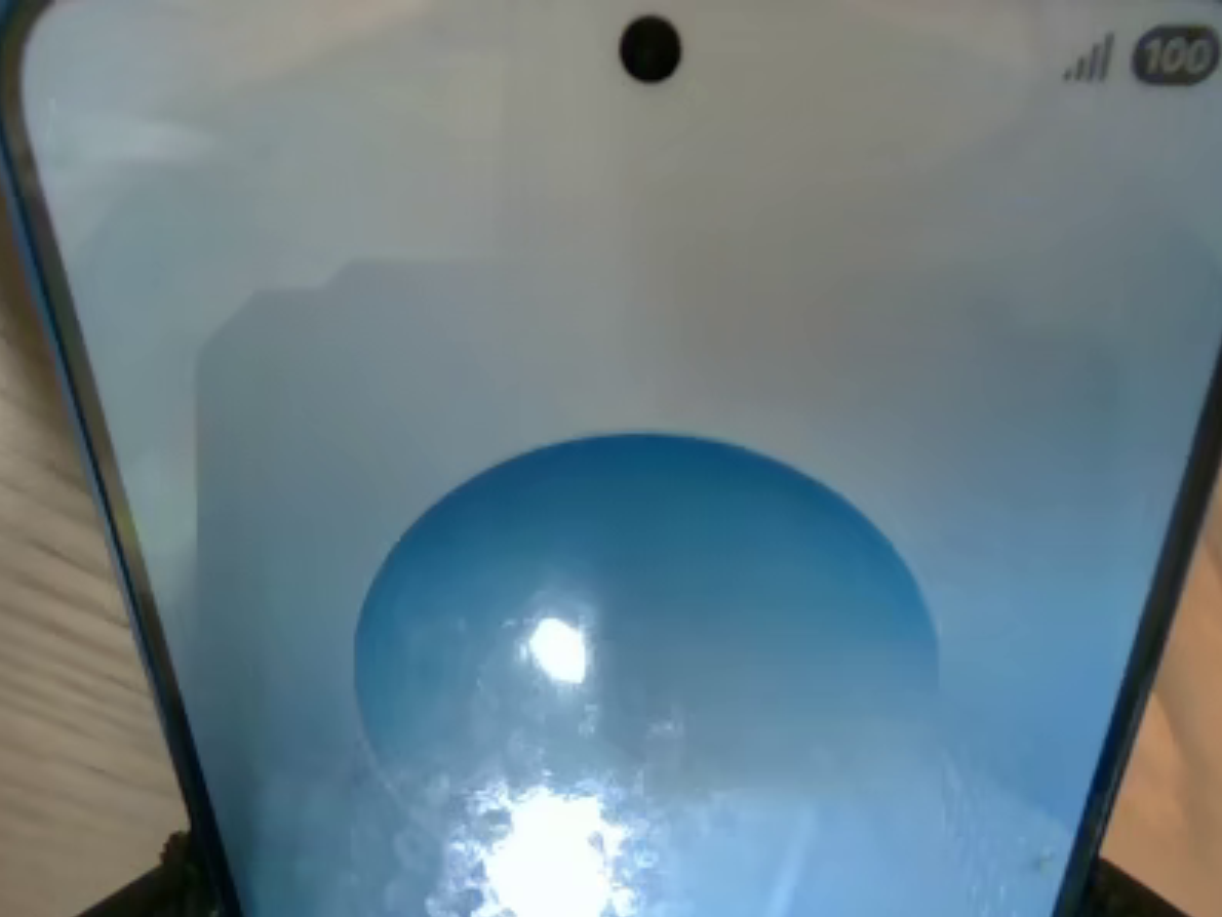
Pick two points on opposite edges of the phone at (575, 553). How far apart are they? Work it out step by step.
Physical size ≈ 7.2 cm
Endpoints: (118, 553), (1189, 553)
Size in pixels = 1189 - 118 = 1071 px
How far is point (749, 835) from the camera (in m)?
0.077
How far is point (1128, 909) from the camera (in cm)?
8.4
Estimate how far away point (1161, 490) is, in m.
0.065
